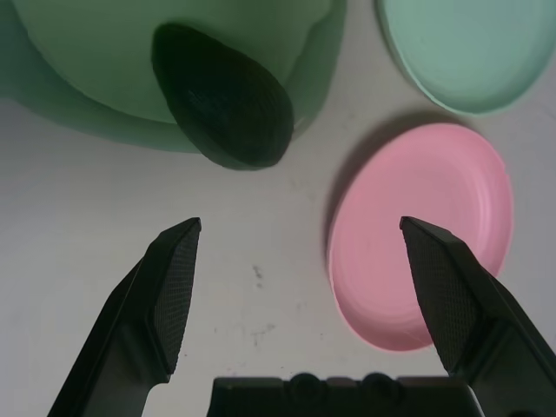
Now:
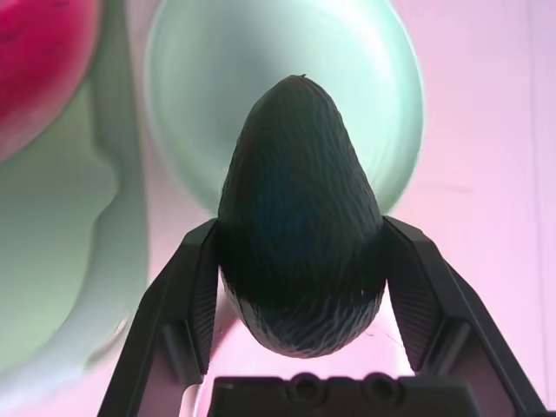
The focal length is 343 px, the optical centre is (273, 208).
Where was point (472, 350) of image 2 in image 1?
on the gripper
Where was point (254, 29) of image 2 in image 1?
out of view
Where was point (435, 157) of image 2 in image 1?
out of view
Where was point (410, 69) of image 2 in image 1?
out of view
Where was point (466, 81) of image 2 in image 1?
out of view
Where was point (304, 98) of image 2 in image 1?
out of view
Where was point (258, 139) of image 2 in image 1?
out of view
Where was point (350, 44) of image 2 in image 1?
out of view
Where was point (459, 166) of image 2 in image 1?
out of view
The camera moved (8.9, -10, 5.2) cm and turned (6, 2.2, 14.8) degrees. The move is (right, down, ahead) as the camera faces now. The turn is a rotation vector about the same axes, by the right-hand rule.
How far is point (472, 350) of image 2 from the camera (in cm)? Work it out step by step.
Same point in image 1: it moves with the camera, so can't triangulate
Estimated depth ≈ 7.5 cm
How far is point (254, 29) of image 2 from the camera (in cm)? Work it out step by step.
Same point in image 1: out of view, so can't triangulate
Estimated depth ≈ 21.2 cm
